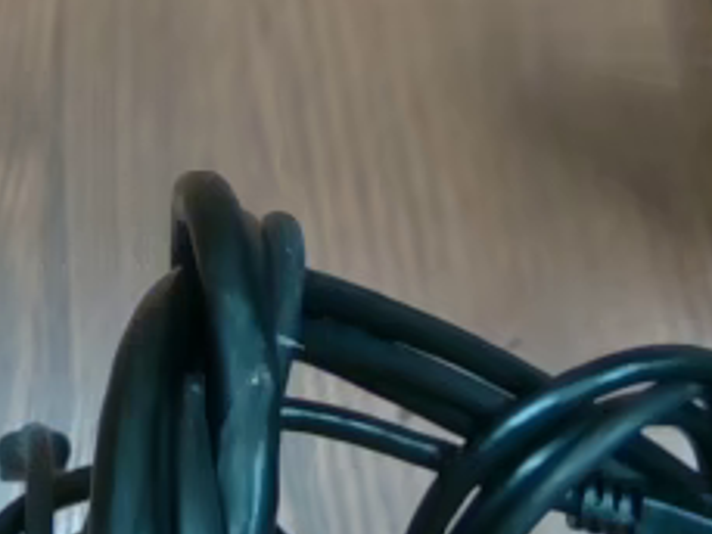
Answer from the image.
Along the viewing direction, how far away is the spot at pixel 642,181?

The camera sees the spot at pixel 642,181 at a depth of 438 millimeters.

Compute the depth of the spot at pixel 172,91 in camera coordinates.

From the lens, the spot at pixel 172,91 is about 440 millimeters away.

How do the spot at pixel 405,194 and the spot at pixel 169,327 compare, which is closer to the camera?

Of the spot at pixel 405,194 and the spot at pixel 169,327, the shallower in depth is the spot at pixel 169,327.

closest to cam between the spot at pixel 250,336 and the spot at pixel 26,312?

Of the spot at pixel 250,336 and the spot at pixel 26,312, the camera is closer to the spot at pixel 250,336.

Can you measure the spot at pixel 26,312 to the spot at pixel 405,194?

Measured in 3D, the distance from the spot at pixel 26,312 to the spot at pixel 405,194 is 164 millimeters.

